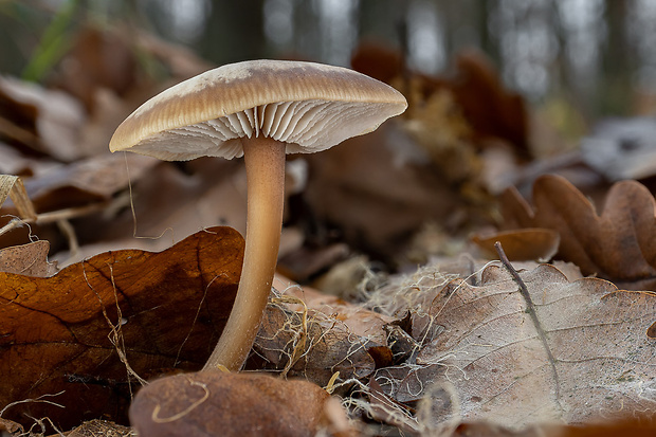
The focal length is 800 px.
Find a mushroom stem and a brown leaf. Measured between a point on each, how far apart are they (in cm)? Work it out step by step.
Mushroom stem: pixel (256, 250), depth ≈ 15.7 cm
Brown leaf: pixel (544, 351), depth ≈ 14.6 cm
Gap across the image ≈ 5.6 cm
Depth gap = 15.7 - 14.6 = 1.1 cm
Total distance = √(gap across the image² + depth gap²) = √(5.6² + 1.1²) = 5.7 cm
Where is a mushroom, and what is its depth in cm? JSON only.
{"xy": [263, 143], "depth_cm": 16.2}
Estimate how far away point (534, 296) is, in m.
0.15
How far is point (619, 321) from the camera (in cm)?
14.8
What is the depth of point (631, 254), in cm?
17.8
